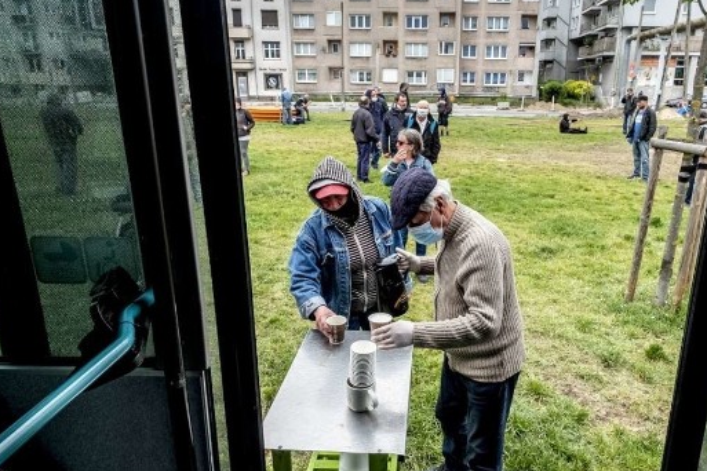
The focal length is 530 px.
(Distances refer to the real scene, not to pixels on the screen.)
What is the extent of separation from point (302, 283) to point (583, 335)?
3.25 meters

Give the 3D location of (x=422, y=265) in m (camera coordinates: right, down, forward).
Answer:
(0.42, 0.17, 3.07)

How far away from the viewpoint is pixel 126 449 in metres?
2.04

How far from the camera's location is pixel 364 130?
35.9 ft

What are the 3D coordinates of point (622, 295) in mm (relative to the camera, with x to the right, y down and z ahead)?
(3084, 686, 5684)

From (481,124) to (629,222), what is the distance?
1552cm

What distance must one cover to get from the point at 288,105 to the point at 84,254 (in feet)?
68.2

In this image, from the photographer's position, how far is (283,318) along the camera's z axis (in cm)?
554

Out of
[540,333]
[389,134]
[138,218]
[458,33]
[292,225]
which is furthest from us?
[458,33]

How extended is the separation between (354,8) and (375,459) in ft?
146

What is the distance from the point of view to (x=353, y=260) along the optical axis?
3.21m

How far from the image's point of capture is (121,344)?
1.57m

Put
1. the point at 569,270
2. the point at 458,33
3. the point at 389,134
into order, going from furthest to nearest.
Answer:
the point at 458,33 → the point at 389,134 → the point at 569,270

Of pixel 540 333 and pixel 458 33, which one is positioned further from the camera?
pixel 458 33

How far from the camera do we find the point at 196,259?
5.95 feet

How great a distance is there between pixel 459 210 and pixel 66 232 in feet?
5.19

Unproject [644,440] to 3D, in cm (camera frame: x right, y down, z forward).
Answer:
(207, 146, 353)

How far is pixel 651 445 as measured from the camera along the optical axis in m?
3.47

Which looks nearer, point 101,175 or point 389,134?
point 101,175

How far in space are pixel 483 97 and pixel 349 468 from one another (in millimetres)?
41660

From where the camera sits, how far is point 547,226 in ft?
26.5

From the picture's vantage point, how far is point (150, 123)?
1.41 metres
